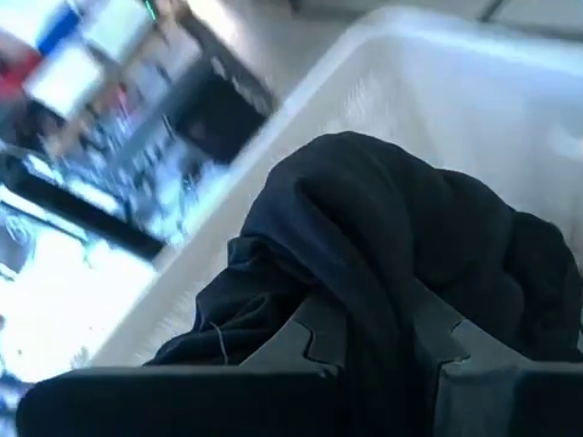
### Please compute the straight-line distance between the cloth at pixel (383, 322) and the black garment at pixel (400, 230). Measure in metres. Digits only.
0.023

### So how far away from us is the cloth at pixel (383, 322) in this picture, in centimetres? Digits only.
7.9

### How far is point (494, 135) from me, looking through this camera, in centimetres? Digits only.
20.7

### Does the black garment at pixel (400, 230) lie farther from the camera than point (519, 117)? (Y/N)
N.

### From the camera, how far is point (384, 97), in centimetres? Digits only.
24.0

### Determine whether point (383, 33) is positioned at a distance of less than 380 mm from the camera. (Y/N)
Y.

